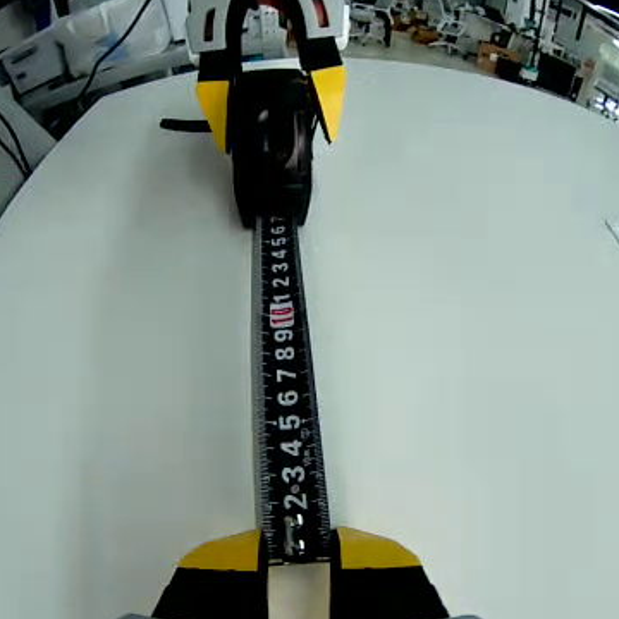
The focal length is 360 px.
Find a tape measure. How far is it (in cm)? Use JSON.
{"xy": [293, 508], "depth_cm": 11.7}
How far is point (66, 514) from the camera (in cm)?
12.6
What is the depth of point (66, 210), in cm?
23.5
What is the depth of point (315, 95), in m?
0.166
